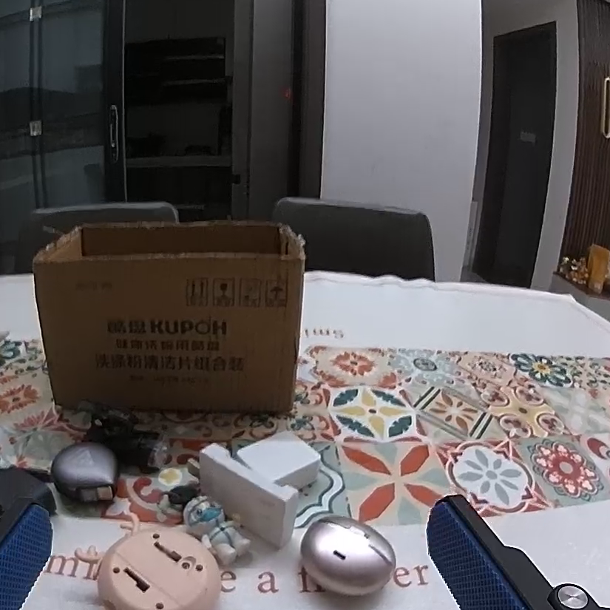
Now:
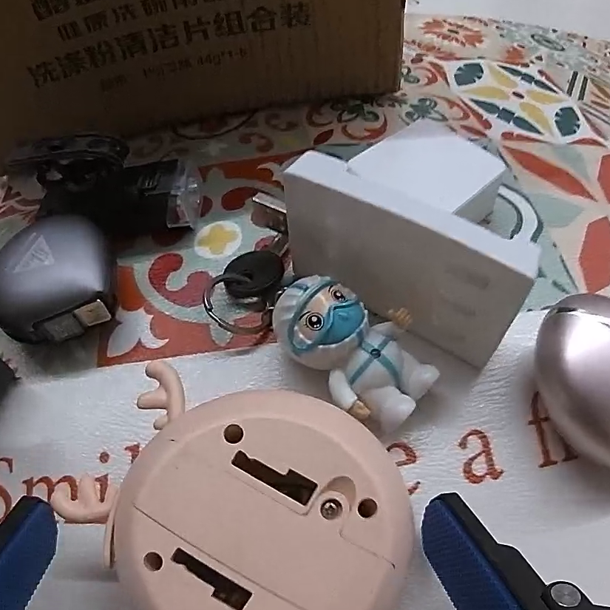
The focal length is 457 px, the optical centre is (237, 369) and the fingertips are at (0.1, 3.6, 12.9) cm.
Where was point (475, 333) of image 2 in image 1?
[272, 528]
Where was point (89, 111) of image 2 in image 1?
[120, 388]
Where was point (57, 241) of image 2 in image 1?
[94, 455]
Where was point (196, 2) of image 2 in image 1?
[187, 348]
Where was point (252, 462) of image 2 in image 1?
[160, 546]
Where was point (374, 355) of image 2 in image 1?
[221, 530]
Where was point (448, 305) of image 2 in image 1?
[258, 514]
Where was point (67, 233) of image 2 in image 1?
[99, 453]
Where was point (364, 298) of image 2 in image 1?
[223, 508]
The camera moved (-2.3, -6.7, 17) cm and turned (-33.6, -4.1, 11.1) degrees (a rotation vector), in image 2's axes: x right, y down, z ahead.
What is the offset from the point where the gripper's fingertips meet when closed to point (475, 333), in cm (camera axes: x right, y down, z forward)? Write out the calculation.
Match in image 1: (272, 528)
Lens distortion: too large to triangulate
Depth by eye ≈ 11.9 cm
Right of the camera ≈ 6.9 cm
Down from the camera ≈ -1.1 cm
From the fingertips = (right, down, depth) − fingertips = (6.9, -1.1, 11.9) − (0.1, 3.6, 12.9) = (6.8, -4.7, -1.0) cm
Would closing now pinch that exact spot? no
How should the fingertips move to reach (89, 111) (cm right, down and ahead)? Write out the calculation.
Match in image 1: (120, 388)
Lens distortion: too large to triangulate
Depth by eye ≈ 18.8 cm
Right of the camera ≈ -7.2 cm
Down from the camera ≈ -12.6 cm
From the fingertips = (right, down, depth) − fingertips = (-7.2, -12.6, 18.8) − (0.1, 3.6, 12.9) = (-7.3, -16.2, 5.9) cm
Would closing now pinch that exact spot? no
